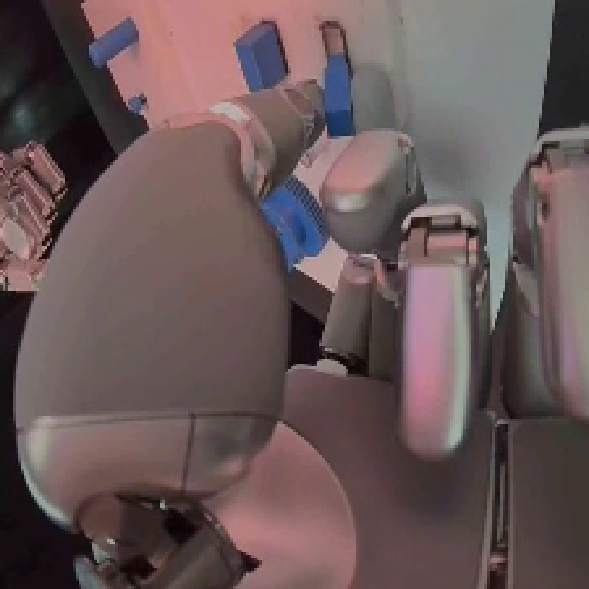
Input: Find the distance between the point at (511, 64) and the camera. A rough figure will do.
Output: 10 cm
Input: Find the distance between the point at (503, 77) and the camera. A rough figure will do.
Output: 10 cm
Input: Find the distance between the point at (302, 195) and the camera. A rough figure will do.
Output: 23 cm
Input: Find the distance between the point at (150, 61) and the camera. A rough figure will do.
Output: 25 cm
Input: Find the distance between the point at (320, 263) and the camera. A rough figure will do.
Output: 28 cm
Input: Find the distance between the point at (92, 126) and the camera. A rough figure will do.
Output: 107 cm
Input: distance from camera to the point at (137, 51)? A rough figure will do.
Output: 25 cm
